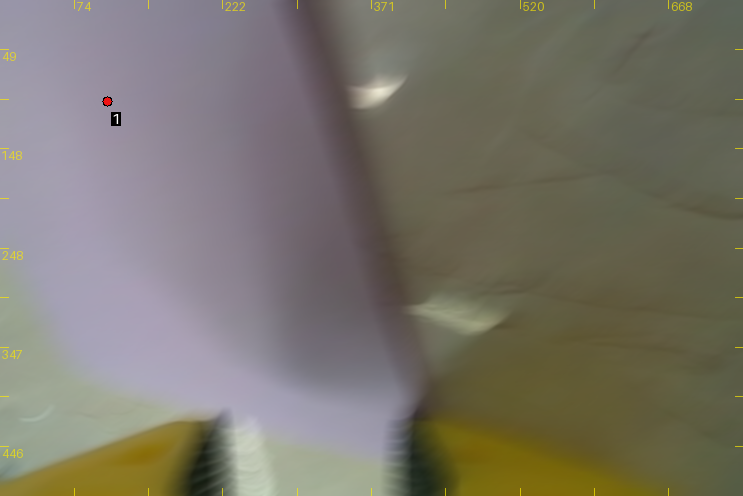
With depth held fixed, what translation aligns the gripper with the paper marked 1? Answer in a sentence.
Along its own axes, the gripper should go toward the paper marked 1 by 2.9 centimetres left and 4.4 centimetres up.

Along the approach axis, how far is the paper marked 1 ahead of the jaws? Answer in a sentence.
The gripper's remaining advance to be level with the paper marked 1 is 2.3 centimetres.

